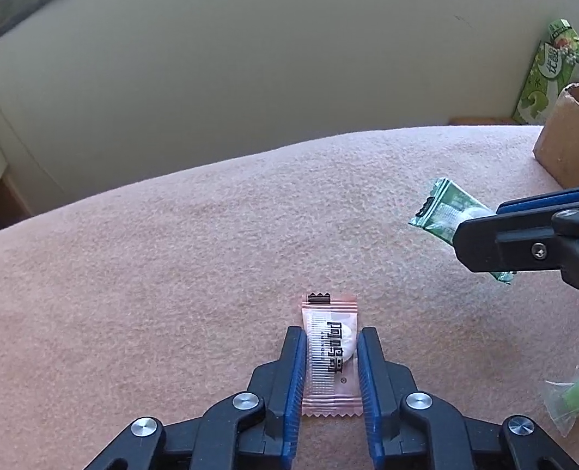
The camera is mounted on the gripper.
camera-to-pink-wrapped candy at (329,352) distance: 11.7 centimeters
camera-to-spot at (362,453) distance: 9.6 centimeters
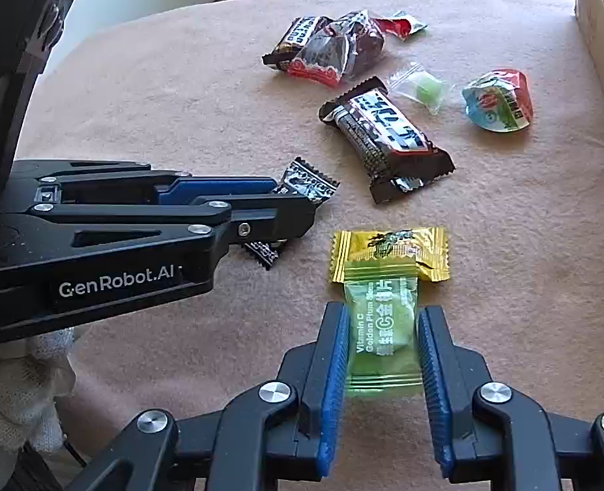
camera-to-green candy at (382,336) distance: 11.2 centimeters
camera-to-spot at (423,460) distance: 11.7 centimeters
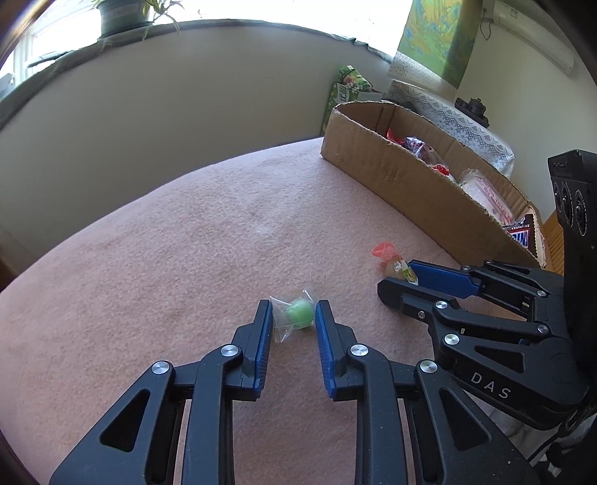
camera-to-spot at (364,113) distance: 24.9 centimeters
camera-to-packet at (388,255) distance: 15.0 centimeters
